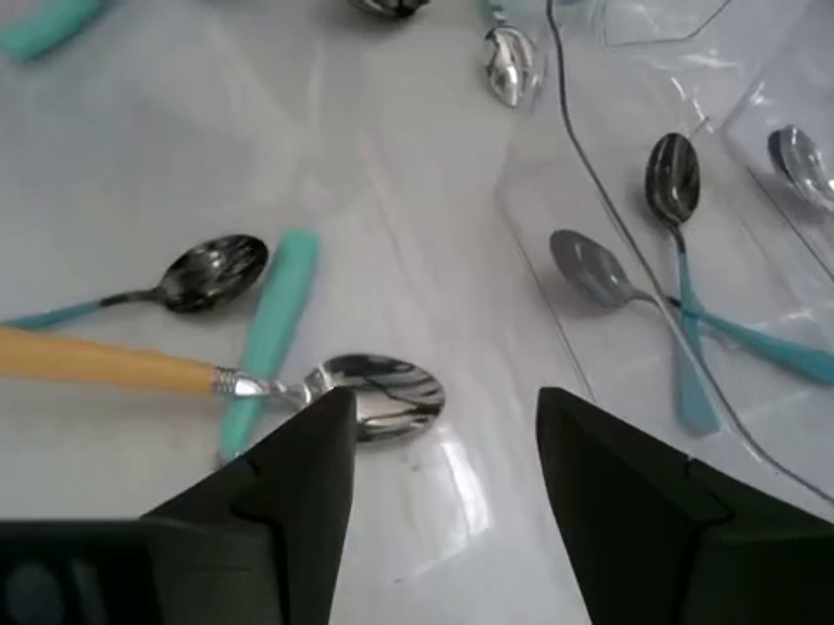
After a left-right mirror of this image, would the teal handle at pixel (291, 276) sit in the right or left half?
right
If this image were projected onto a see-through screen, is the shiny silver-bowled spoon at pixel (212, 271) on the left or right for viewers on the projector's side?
left
